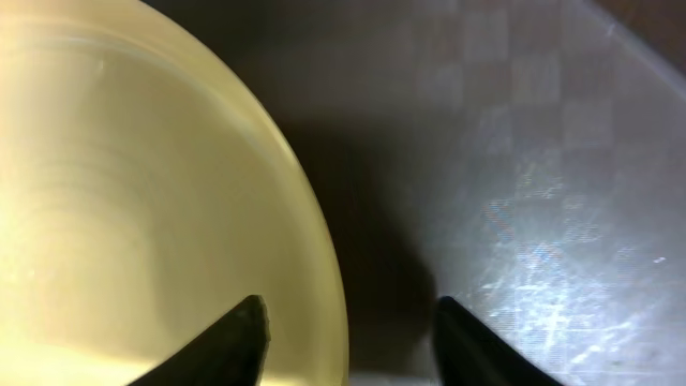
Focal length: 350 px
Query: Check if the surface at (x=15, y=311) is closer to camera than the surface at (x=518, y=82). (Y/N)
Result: N.
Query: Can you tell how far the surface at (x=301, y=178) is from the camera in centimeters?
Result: Roughly 10.2 cm.
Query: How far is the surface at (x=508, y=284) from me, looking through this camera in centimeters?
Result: Roughly 9.9 cm.
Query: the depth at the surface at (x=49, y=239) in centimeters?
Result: Roughly 11.2 cm.
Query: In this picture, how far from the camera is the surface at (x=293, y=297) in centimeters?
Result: Roughly 10.3 cm.
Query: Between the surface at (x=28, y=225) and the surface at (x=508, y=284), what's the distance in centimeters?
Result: Roughly 15.1 cm.
